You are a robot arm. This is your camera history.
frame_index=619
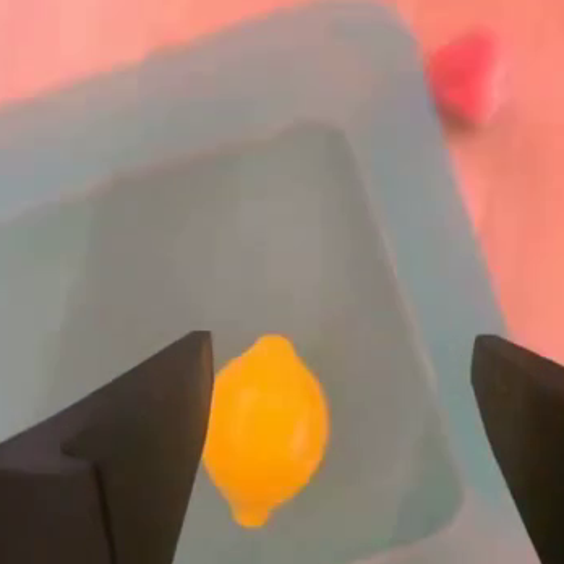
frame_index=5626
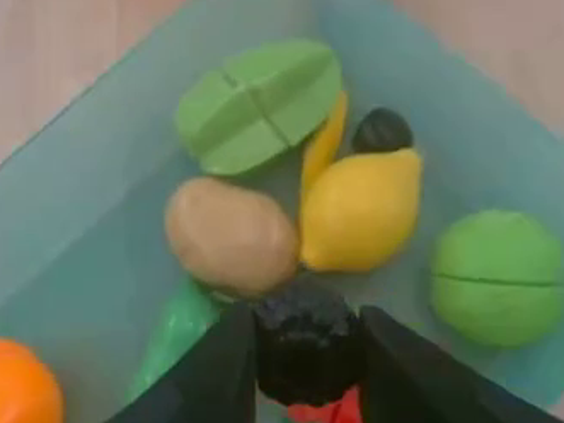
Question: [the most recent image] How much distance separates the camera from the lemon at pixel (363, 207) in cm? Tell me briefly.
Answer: 20.6 cm, roughly.

